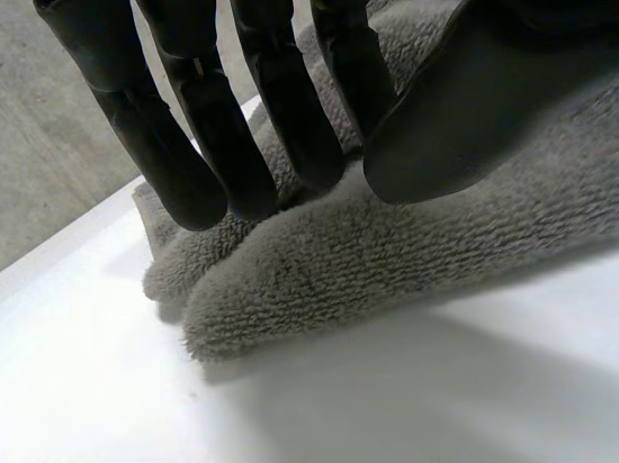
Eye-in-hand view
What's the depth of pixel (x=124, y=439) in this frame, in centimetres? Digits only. 20.9
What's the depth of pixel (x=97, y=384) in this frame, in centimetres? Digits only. 25.5
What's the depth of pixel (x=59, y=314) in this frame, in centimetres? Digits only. 36.2
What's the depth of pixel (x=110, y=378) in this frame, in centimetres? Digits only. 25.5
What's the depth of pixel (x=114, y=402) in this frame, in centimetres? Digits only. 23.5
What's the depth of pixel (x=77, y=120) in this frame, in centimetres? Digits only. 59.5
